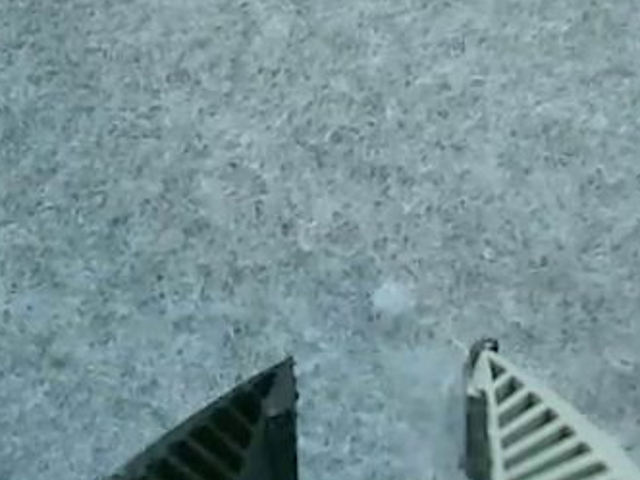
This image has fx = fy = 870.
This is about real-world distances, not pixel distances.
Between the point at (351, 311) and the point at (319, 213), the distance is 2.1 cm.
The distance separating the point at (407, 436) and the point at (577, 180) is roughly 5.6 cm.
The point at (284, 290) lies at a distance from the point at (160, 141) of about 4.4 cm.
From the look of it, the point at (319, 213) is 17.1 cm from the camera.
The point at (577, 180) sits 15.8 cm from the camera.
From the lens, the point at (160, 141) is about 18.7 cm away.
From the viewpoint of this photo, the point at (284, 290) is 16.9 cm away.
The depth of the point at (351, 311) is 16.4 cm.
